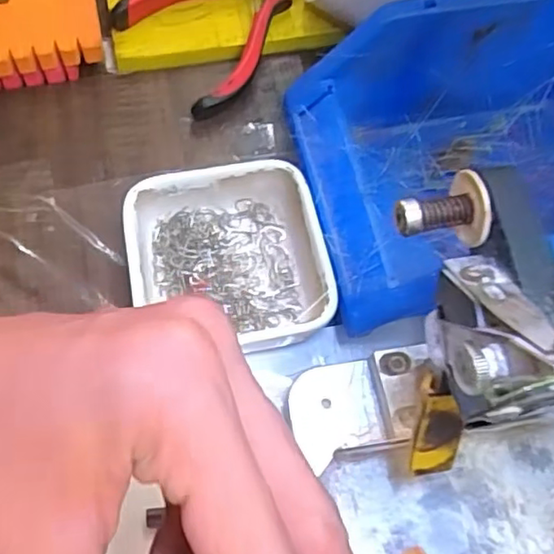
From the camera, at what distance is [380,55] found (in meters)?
0.265

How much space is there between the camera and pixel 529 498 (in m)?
0.236

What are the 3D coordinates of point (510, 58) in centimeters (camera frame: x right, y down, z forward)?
(10.3, -9.7, 28.1)

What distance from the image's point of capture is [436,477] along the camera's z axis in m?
0.240

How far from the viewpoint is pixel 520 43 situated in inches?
10.91

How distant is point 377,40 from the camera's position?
25.9cm

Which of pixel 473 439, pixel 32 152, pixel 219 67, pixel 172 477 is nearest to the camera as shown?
pixel 172 477

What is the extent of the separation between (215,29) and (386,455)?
0.231 m

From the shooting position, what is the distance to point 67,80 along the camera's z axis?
12.78 inches

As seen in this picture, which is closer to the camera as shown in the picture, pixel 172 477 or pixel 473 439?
pixel 172 477

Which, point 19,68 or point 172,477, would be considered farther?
point 19,68

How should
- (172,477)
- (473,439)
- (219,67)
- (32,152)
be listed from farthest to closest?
(219,67), (32,152), (473,439), (172,477)

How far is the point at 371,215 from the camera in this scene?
25.5 centimetres

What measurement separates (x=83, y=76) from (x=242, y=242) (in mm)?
134

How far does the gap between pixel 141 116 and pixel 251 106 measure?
0.192ft

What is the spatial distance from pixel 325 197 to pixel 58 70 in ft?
0.536

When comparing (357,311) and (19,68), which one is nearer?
(357,311)

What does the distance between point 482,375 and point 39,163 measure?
246mm

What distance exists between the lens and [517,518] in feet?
0.765

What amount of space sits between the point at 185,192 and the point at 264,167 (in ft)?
0.122

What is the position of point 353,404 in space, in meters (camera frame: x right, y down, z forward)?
(0.030, 0.050, 0.251)

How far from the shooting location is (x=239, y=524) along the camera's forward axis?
11.6 centimetres

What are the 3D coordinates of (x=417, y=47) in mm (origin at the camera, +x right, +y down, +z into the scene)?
(59, -97, 265)
